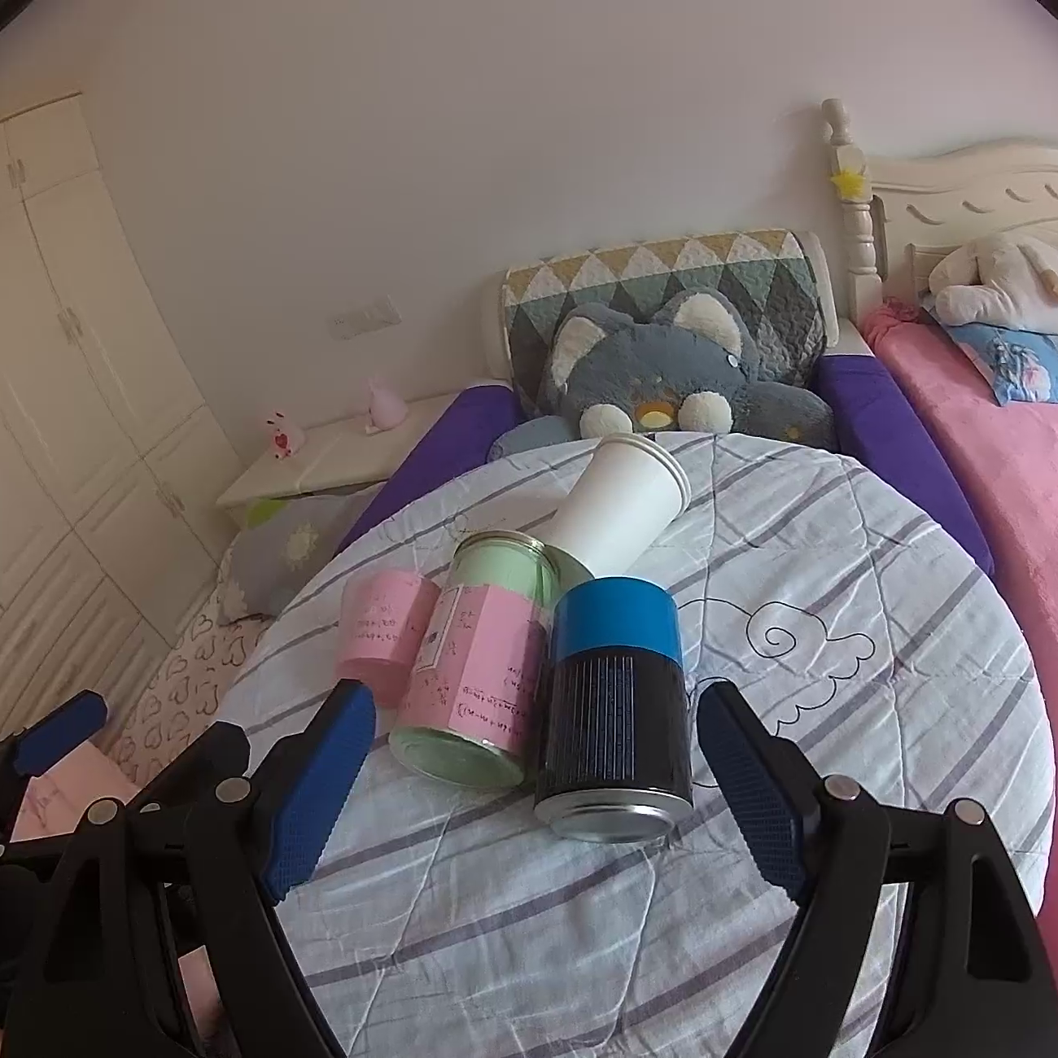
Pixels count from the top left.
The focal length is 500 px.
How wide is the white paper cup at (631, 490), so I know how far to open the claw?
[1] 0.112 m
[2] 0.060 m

2

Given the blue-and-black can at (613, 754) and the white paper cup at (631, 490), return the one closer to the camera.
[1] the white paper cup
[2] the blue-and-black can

2

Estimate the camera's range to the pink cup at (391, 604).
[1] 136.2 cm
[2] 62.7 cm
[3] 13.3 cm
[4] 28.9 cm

4

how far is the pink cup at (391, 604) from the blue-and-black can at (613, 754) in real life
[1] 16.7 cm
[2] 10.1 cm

1

